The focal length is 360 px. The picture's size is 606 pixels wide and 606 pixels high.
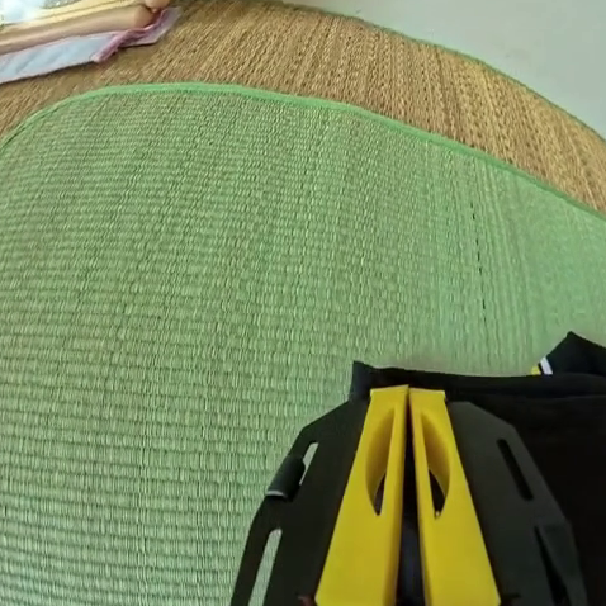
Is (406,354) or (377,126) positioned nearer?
(406,354)

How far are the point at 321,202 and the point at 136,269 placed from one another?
0.115m

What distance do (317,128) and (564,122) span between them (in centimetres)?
38.4

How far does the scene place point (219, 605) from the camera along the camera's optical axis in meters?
0.125

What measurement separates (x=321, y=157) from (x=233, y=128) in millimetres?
69

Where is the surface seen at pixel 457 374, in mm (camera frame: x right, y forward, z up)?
(87, 188, -39)

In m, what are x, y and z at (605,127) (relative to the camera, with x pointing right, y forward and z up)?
(0.446, 0.425, 0.332)

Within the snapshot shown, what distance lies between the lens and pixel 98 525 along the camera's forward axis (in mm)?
137

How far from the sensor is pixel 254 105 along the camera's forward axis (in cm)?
27.2

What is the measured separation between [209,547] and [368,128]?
0.966ft

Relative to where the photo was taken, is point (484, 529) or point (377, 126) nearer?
point (484, 529)

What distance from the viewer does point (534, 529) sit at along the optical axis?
2.09 inches

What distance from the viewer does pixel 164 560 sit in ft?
0.434

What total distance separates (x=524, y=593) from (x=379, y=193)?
0.792ft

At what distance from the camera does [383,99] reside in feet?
1.004

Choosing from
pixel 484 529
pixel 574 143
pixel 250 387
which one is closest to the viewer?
pixel 484 529

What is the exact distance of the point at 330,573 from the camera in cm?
5.7

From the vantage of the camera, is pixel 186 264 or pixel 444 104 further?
pixel 444 104

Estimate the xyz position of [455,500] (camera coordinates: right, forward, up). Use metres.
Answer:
(0.033, 0.066, -0.043)

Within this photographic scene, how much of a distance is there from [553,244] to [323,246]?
205 millimetres

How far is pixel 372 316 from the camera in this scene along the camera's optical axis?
200 millimetres

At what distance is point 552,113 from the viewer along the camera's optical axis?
1.286 ft

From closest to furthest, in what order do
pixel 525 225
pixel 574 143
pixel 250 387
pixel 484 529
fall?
pixel 484 529 < pixel 250 387 < pixel 525 225 < pixel 574 143
